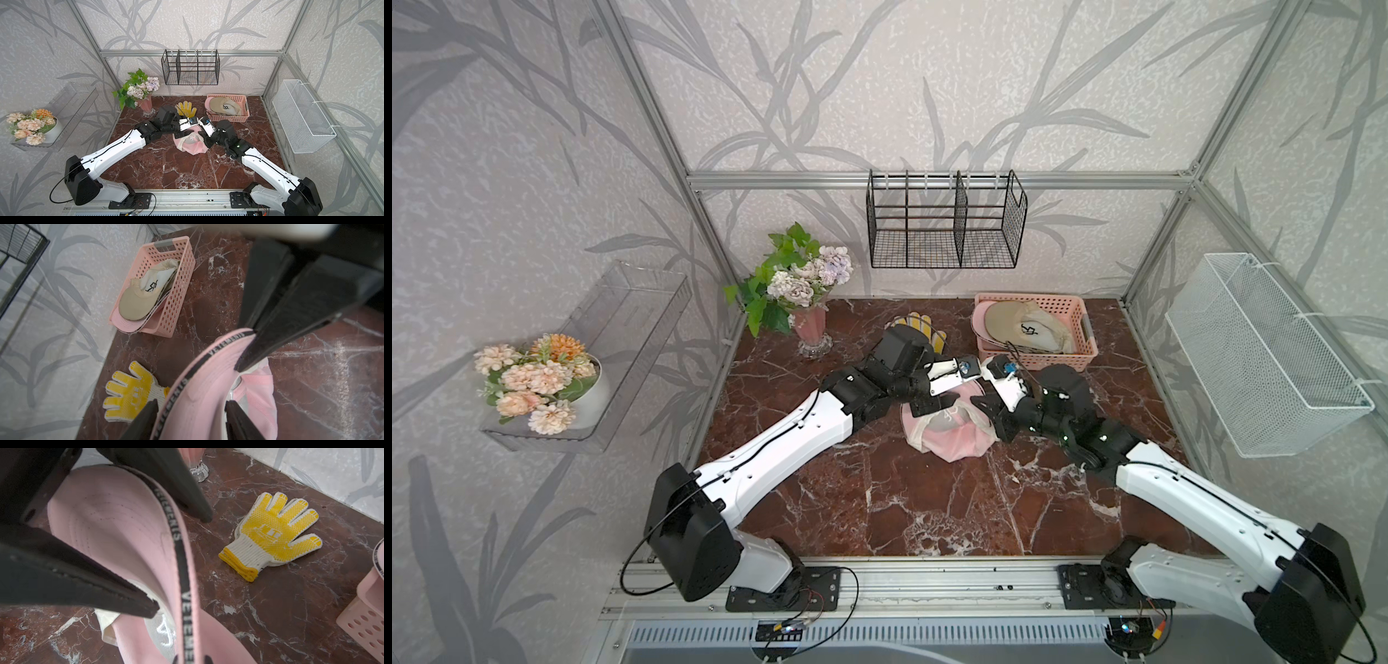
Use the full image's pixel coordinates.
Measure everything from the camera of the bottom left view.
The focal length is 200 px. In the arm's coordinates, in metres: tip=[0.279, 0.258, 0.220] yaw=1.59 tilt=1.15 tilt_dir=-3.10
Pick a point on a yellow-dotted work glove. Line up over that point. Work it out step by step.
Yellow-dotted work glove: pixel (272, 534)
Where the gripper would land: (192, 662)
Offset right in the image ~ 0.148 m
Offset up in the image ~ 0.255 m
Image right, in the arm's axes = (cos(yaw), sin(yaw)) = (cos(1.59), sin(1.59)) = (-0.019, 1.000)
Image up, in the arm's axes = (-sin(yaw), cos(yaw)) = (-1.000, -0.019)
Move = offset right * image right + offset up * image up = 0.148 * (-0.019, 1.000) + 0.255 * (-1.000, -0.019) = (-0.258, 0.143) m
New position = tip + move = (0.279, 0.258) + (-0.258, 0.143) = (0.021, 0.401) m
Distance to move = sqrt((-0.258)**2 + 0.143**2) = 0.295 m
Already lined up (within 0.02 m)? 0.295 >= 0.02, so no
